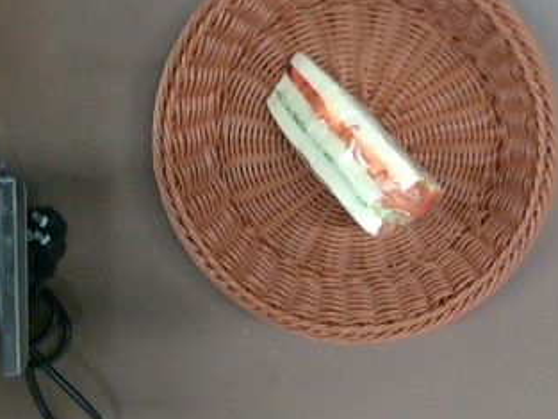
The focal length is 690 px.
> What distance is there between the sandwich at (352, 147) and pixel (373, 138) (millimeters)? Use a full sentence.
From the sandwich at (352, 147) to pixel (373, 138) it is 15mm.
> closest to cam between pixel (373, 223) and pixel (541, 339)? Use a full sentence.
When pixel (373, 223) and pixel (541, 339) are compared by distance to the camera, the closer is pixel (373, 223).
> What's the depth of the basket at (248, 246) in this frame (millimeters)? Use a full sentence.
The camera depth at the basket at (248, 246) is 564mm.
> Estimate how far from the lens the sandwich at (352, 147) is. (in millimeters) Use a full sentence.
In camera coordinates, the sandwich at (352, 147) has a depth of 451mm.
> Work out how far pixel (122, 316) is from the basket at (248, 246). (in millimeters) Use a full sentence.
The vector from pixel (122, 316) to the basket at (248, 246) has a length of 138mm.
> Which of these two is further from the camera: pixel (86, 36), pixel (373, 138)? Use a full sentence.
Depth comparison of pixel (86, 36) and pixel (373, 138): the farther is pixel (86, 36).
